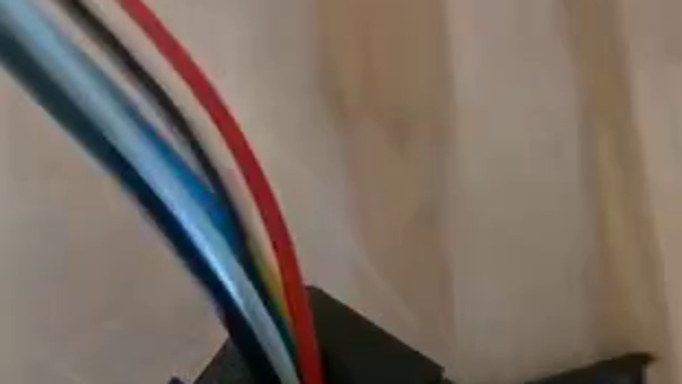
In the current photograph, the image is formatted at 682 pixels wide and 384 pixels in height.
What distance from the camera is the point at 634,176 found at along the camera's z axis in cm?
17.2

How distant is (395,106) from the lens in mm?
150

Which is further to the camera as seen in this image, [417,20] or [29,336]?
[417,20]

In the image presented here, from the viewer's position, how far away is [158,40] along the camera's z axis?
5.16 inches

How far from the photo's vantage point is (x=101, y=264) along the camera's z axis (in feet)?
0.400

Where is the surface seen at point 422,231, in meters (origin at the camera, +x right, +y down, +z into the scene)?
(0.016, 0.008, 0.149)

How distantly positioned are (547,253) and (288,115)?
0.064 metres

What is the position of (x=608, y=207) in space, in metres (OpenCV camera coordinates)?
(0.057, 0.003, 0.168)

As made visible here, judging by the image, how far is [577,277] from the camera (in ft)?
0.534

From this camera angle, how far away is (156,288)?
0.125 meters

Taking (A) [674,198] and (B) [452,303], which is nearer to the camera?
(B) [452,303]

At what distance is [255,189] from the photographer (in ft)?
0.443

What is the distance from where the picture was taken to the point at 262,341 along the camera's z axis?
8.2cm

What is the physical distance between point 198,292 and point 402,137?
0.053 metres

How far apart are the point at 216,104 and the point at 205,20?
1.7cm

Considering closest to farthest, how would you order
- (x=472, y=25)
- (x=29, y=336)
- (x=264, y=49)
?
(x=29, y=336) → (x=264, y=49) → (x=472, y=25)

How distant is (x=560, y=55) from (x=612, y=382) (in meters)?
0.071

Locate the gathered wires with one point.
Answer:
(279, 380)
